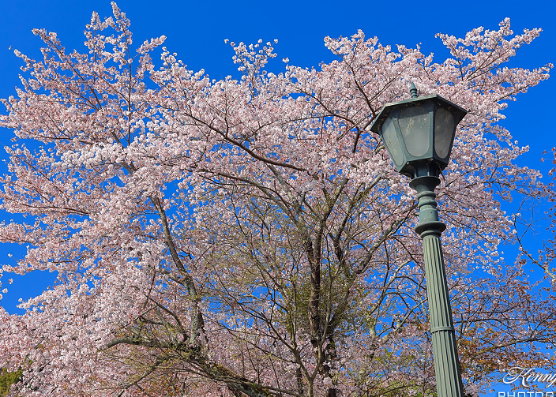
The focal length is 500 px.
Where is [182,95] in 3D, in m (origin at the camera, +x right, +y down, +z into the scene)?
(-1.81, -1.93, 9.45)

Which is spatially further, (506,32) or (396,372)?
(506,32)

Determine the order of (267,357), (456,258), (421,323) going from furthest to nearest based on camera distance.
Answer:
1. (456,258)
2. (421,323)
3. (267,357)

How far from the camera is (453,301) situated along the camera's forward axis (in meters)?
10.9

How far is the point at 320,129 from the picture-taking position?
10382 mm

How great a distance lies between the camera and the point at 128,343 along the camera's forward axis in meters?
9.30

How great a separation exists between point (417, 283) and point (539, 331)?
2912 millimetres

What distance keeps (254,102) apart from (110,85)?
13.6ft

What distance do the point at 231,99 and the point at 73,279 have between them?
17.6 ft

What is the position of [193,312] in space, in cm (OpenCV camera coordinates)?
(-145, 198, 868)

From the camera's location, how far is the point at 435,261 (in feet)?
12.1

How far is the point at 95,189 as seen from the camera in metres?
12.1

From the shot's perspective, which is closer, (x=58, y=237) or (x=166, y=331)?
(x=166, y=331)

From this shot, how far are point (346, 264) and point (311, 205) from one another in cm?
234

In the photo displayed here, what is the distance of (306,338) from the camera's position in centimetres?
806

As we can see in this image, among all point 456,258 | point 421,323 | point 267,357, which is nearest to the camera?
point 267,357

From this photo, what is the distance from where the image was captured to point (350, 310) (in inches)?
303

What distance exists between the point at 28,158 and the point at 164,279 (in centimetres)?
548

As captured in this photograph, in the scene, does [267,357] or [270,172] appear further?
[270,172]

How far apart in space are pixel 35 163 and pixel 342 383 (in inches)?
359

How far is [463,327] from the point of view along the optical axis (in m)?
10.7

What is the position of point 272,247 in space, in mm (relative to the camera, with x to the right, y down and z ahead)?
(-79, 747, 7671)

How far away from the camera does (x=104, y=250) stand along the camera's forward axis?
10679mm
